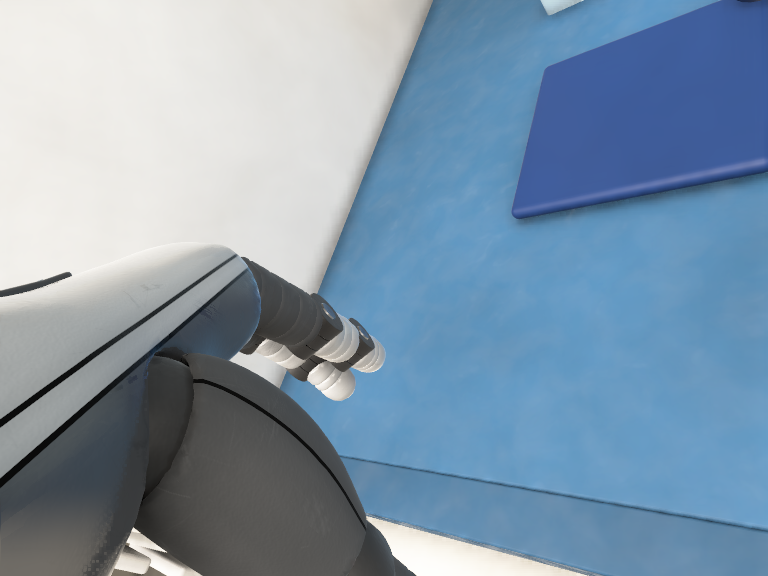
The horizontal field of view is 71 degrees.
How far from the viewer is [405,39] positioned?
124.0 cm

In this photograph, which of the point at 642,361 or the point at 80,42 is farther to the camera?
the point at 80,42

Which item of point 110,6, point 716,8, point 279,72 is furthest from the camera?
point 279,72

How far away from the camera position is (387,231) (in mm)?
937

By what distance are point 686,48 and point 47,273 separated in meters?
0.849

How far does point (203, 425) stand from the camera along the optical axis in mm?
79

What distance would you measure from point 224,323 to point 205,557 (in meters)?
0.043

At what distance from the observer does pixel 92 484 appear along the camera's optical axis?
2.44 inches

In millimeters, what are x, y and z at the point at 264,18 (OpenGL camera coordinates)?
(-208, 469, -942)

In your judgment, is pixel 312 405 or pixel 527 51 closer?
pixel 312 405

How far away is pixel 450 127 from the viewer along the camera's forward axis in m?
0.984

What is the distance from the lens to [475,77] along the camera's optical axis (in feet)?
3.349

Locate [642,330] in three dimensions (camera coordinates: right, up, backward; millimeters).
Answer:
(266, -44, -558)

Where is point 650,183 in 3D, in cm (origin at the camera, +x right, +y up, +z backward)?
(30.6, 12.0, -62.2)

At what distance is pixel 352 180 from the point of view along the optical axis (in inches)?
42.11

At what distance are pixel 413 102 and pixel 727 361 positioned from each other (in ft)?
2.670

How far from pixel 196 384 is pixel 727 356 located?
53.8cm

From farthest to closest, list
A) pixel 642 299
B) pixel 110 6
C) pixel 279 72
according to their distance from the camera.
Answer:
pixel 279 72 → pixel 110 6 → pixel 642 299

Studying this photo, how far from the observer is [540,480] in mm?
542

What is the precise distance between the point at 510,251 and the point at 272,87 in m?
0.516

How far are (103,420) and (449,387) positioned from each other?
630mm

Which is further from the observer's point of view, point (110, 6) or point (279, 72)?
point (279, 72)

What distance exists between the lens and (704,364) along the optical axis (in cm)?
50.3
